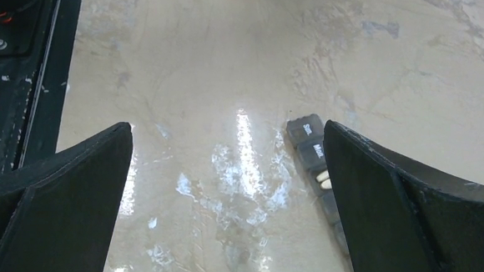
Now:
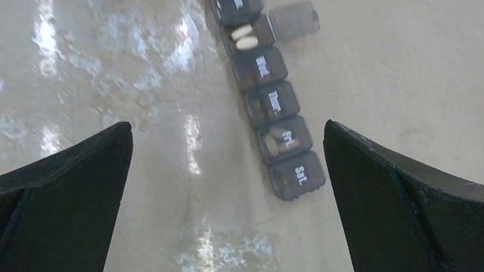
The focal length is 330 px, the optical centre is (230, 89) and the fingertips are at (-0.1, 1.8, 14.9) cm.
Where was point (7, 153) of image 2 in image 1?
out of view
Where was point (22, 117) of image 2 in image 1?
[169, 248]
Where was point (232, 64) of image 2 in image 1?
[320, 201]
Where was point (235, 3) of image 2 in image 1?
[317, 154]
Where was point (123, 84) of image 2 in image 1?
[239, 220]
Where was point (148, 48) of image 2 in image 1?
[255, 191]
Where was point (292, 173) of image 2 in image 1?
out of view
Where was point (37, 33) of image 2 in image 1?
[179, 184]
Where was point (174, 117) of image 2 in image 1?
[279, 247]
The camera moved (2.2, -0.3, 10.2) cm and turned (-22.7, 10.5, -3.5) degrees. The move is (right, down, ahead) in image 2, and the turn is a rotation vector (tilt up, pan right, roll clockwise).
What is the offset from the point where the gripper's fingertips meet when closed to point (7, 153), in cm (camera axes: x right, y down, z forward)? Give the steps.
Same point in image 1: out of view, so can't triangulate
Depth by eye ≈ 22.4 cm
Right of the camera ≈ -15.4 cm
Down from the camera ≈ 4.4 cm
Offset = (right, down, depth) - fingertips = (-15.4, 4.4, 22.4) - (-0.1, 1.8, 14.9) = (-15.3, 2.6, 7.5) cm
Is that point where the fingertips would close? no
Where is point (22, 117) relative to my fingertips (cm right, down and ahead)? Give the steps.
Same point in image 1: (169, 248)
Lens distortion: small
With the camera's turn undone = (169, 248) rotated by (22.7, -10.5, 3.5) degrees = (107, 105)
Parallax in x = 107 - 22 = 85 px
Pixels from centre = 107 - 230 = -123 px
Depth = (focal length × move right - pixels from centre × move ahead) / parallax = (330 × 2.2 - (-123) × 10.2) / 85 = (726 - (-1254.6)) / 85 = 1980.6 / 85 = 23.3 cm
Right of the camera ≈ -14.9 cm
Down from the camera ≈ 2.0 cm
Offset = (right, down, depth) - fingertips = (-14.9, 2.0, 23.3) - (-0.1, 1.8, 14.9) = (-14.8, 0.2, 8.4) cm
Is that point where the fingertips would close? no
